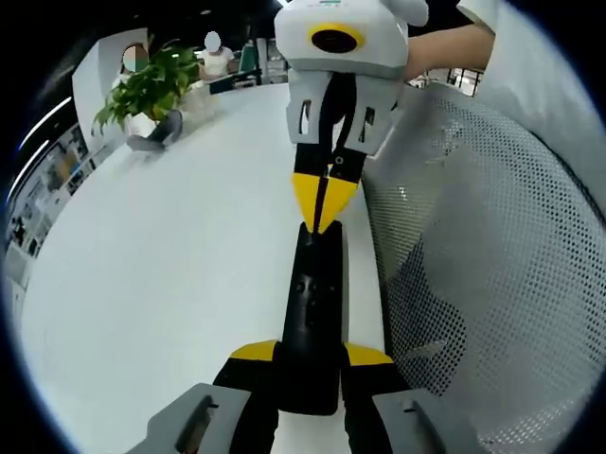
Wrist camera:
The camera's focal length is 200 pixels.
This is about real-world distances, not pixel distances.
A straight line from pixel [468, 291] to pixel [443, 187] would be 9.5 centimetres long.
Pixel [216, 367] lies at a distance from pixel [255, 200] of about 17.4 centimetres.
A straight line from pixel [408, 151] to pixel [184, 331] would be 28.1 centimetres long.
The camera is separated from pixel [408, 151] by 19.0 centimetres.
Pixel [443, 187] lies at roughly 15.1 centimetres from the camera.
